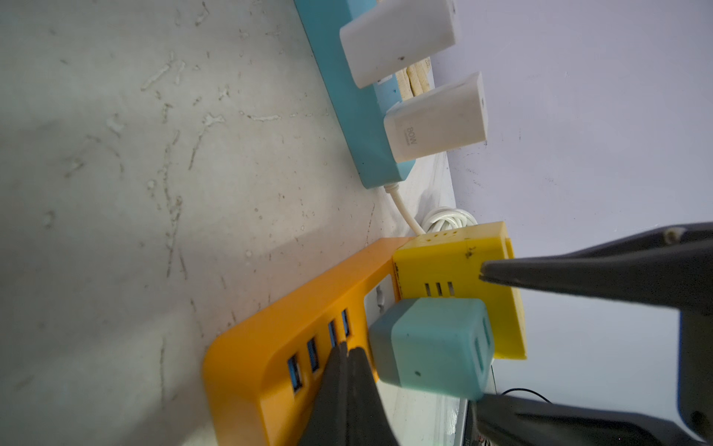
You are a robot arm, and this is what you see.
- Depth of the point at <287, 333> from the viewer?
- 0.085 m.
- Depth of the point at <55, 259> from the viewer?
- 0.062 m.
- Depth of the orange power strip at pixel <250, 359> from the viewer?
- 0.077 m.
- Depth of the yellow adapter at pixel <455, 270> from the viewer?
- 0.132 m.
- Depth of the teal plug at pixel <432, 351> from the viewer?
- 0.101 m.
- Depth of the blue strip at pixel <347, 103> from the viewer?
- 0.167 m.
